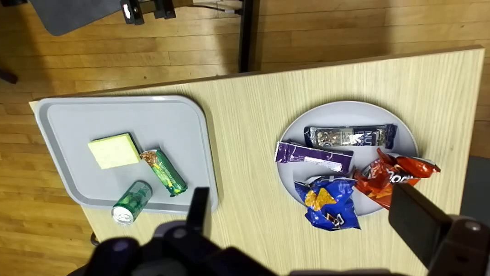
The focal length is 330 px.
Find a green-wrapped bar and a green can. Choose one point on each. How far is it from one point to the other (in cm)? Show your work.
Green-wrapped bar: pixel (164, 171), depth ≈ 75.0 cm
Green can: pixel (132, 201), depth ≈ 75.3 cm
Gap across the image ≈ 10.1 cm
Depth gap = 75.3 - 75.0 = 0.3 cm
Straight-line distance = sqrt(gap across the image^2 + depth gap^2) = sqrt(10.1^2 + 0.3^2) = 10.1 cm
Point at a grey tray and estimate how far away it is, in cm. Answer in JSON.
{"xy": [75, 121], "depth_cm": 76.8}
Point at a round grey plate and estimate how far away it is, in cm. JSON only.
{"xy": [344, 114], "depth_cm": 61.5}
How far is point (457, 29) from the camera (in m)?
1.115
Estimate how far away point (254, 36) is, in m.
1.273
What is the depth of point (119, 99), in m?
0.699
